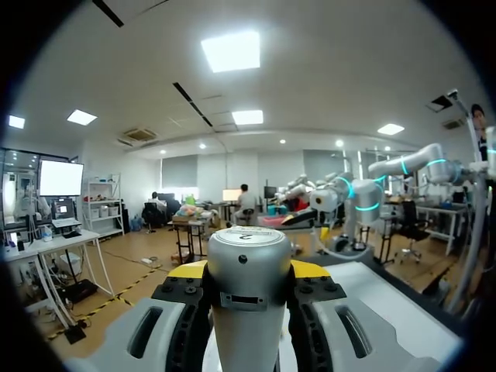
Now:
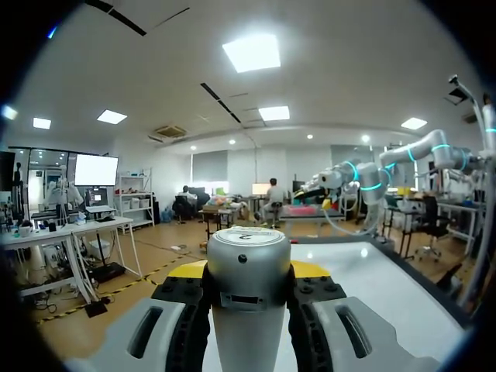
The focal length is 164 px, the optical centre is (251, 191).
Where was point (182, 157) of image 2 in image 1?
[151, 162]
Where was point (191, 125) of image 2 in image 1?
[162, 128]
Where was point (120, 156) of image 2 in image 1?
[88, 161]
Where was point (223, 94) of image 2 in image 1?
[196, 95]
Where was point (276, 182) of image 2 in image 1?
[247, 188]
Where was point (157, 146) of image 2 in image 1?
[126, 149]
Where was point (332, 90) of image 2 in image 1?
[310, 94]
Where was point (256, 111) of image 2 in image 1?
[229, 114]
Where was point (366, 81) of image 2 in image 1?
[347, 87]
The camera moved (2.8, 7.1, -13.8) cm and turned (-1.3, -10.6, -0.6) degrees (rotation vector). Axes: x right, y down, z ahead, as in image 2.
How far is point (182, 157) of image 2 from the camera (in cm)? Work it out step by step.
In image 1: (151, 162)
Lens distortion: too large to triangulate
Estimated depth ~ 564.7 cm
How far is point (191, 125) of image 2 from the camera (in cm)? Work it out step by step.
In image 1: (162, 128)
Lens distortion: too large to triangulate
Estimated depth ~ 360.5 cm
